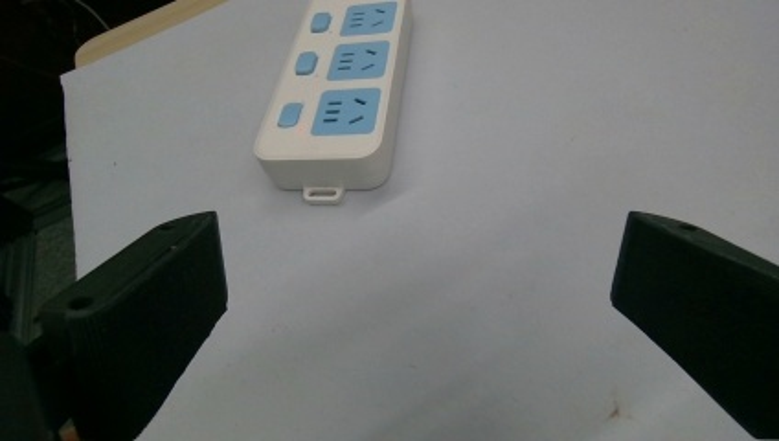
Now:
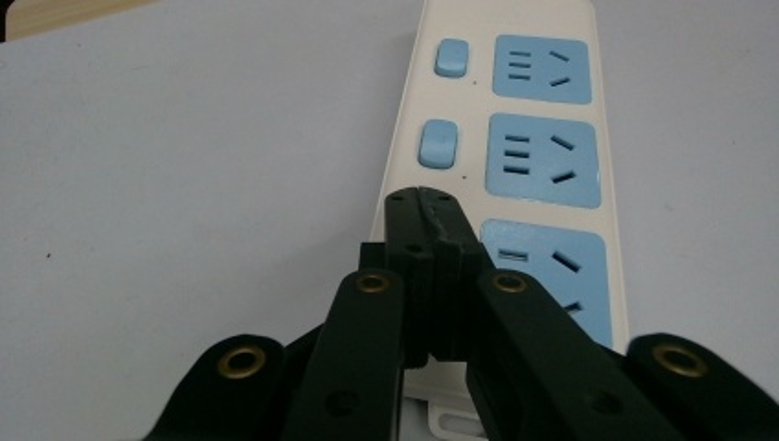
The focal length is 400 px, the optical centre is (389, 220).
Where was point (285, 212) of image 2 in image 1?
[239, 123]
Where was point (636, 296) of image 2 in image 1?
[427, 131]
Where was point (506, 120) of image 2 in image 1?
[343, 46]
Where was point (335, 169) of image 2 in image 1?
[268, 99]
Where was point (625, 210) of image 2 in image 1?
[430, 91]
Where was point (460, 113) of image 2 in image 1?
[320, 48]
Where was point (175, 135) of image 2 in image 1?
[178, 97]
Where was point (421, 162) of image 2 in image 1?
[296, 73]
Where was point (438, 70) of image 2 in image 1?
[312, 30]
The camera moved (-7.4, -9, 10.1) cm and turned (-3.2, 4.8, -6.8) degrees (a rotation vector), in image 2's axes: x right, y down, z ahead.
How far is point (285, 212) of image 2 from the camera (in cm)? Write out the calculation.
In image 1: (239, 123)
Lens distortion: small
Corrected for the turn = (239, 123) rotated by (3.2, -4.8, 6.8) degrees = (211, 75)
Disparity in y = 75 - 212 = -137 px
Pixels from centre = 75 - 220 = -145 px
Depth = (focal length × move down - pixels from centre × move ahead) / disparity = (400 × (-9) - (-145) × 10.1) / (-137) = (-3600 - (-1464.5)) / (-137) = -2135.5 / (-137) = 15.6 cm
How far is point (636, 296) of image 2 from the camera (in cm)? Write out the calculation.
In image 1: (427, 131)
Lens distortion: small
Corrected for the turn = (427, 131) rotated by (3.2, -4.8, 6.8) degrees = (405, 111)
Disparity in x = 405 - 636 = -231 px
Pixels from centre = 405 - 389 = 16 px
Depth = (focal length × move right - pixels from centre × move ahead) / disparity = (400 × (-7.4) - 16 × 10.1) / (-231) = (-2960 - 161.6) / (-231) = -3121.6 / (-231) = 13.5 cm
